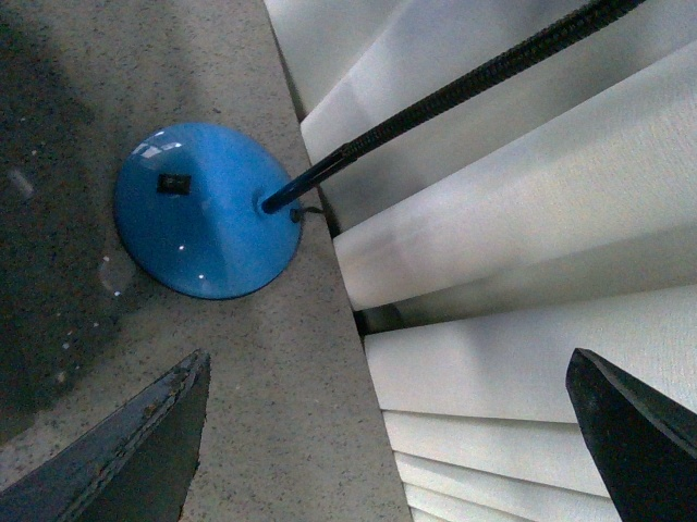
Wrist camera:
Along the viewing direction, how far away is pixel (x=59, y=103)? Around 29.6 cm.
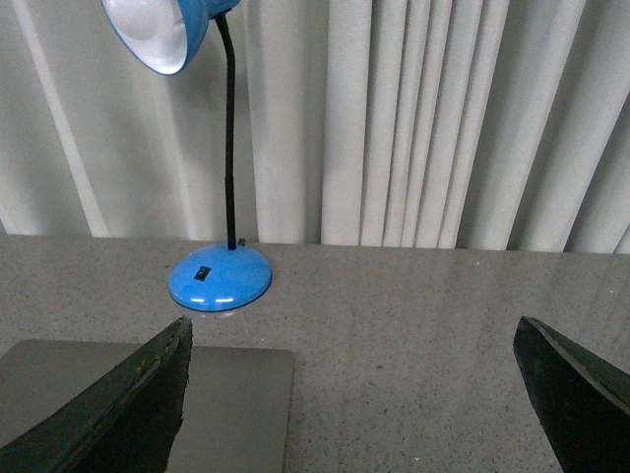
Along the viewing direction, how far away is pixel (x=171, y=211)? Around 64.8 cm.
